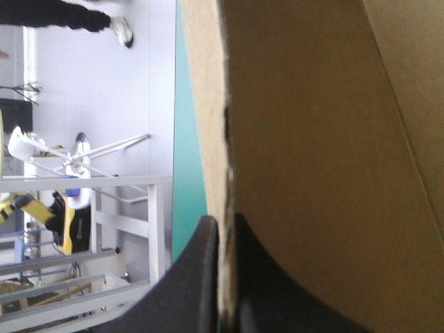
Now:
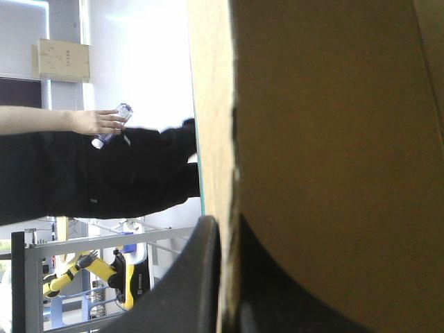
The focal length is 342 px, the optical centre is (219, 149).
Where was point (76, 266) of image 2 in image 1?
[11, 205]
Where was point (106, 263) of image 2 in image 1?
[44, 205]
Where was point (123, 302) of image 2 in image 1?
[61, 245]
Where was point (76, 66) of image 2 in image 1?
out of view
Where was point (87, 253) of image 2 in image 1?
[23, 193]
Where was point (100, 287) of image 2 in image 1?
[36, 228]
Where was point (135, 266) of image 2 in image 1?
[76, 210]
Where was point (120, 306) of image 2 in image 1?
[57, 249]
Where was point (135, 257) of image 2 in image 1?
[77, 201]
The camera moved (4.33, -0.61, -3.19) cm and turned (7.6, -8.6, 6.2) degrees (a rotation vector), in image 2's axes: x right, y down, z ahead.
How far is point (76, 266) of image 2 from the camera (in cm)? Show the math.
In image 1: (11, 205)
Lens distortion: small
With the camera's turn undone = (11, 205) rotated by (-7.6, 8.6, -6.2) degrees = (79, 266)
Disparity in x = 79 − 76 = 3 px, too small to triangulate
Estimated depth ≈ 281.9 cm
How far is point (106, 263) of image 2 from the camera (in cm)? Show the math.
In image 1: (44, 205)
Lens distortion: small
With the camera's turn undone = (44, 205) rotated by (-7.6, 8.6, -6.2) degrees = (109, 264)
Disparity in x = 109 − 106 = 3 px, too small to triangulate
Estimated depth ≈ 321.9 cm
